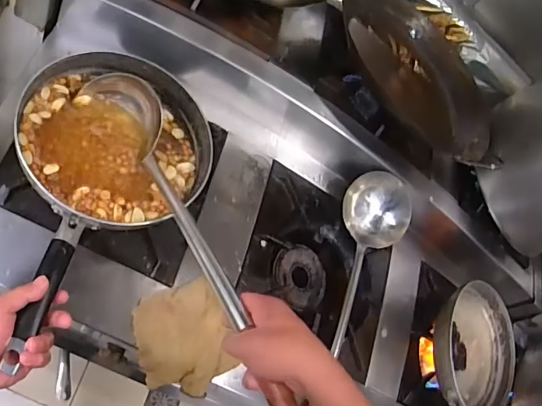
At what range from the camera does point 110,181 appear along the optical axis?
63.4cm

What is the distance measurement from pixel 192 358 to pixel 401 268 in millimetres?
519

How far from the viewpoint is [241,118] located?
0.897 meters

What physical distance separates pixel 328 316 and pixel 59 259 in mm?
563

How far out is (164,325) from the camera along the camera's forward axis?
0.648m

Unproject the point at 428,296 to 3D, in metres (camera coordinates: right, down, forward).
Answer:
(0.349, 0.179, 0.985)

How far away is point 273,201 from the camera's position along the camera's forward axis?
86.6cm

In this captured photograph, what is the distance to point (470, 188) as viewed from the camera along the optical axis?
1021 millimetres

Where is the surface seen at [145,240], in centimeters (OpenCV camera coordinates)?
(-18.5, 5.5, 68.9)

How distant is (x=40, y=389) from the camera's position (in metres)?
1.247

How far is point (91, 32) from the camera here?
815 mm

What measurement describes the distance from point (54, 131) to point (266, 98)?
429 millimetres

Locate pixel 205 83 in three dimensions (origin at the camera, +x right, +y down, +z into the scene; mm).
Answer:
(-112, -225, 884)

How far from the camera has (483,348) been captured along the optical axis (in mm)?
993

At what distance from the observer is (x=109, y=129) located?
662 mm
